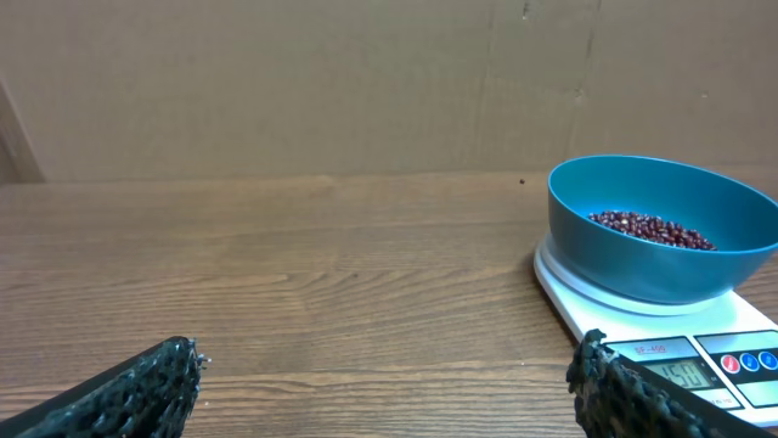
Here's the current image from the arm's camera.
Could you work out how far sideways the hand must move to line up with the white scale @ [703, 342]? Give it in cm. Roughly is fine. Answer in JSON. Count left as positive.
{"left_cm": -23}

What distance is the blue bowl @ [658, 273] from the robot's fingertips? Give it in cm. Roughly is fine. Answer in JSON.
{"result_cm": 26}

If the hand keeps moving straight where it points, how far until the fingertips are level with the white scale? Give it in cm. Roughly is fine. Answer in JSON.
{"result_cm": 15}

